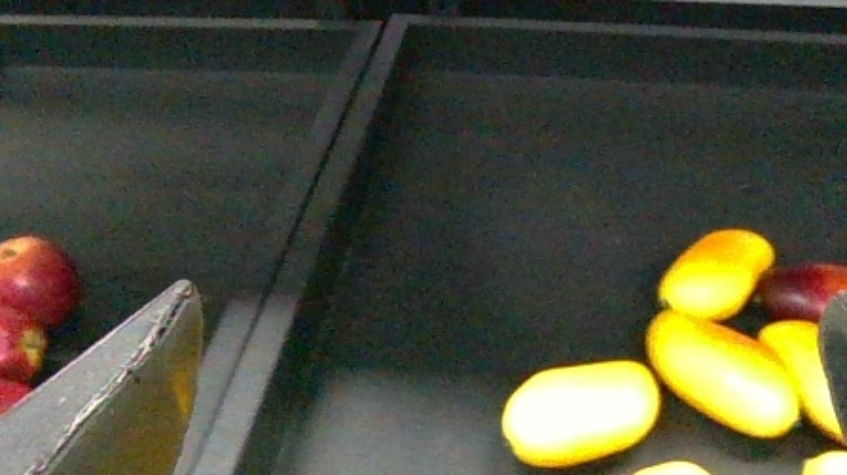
Taking its longest dimension, the yellow mango near 584,411 measures about 4in.
In terms of distance to the camera, between the red apple near 27,277 and the yellow mango near 584,411 the larger belongs to the red apple.
The segment joining the yellow mango near 584,411 and the red apple near 27,277 has a length of 17in.
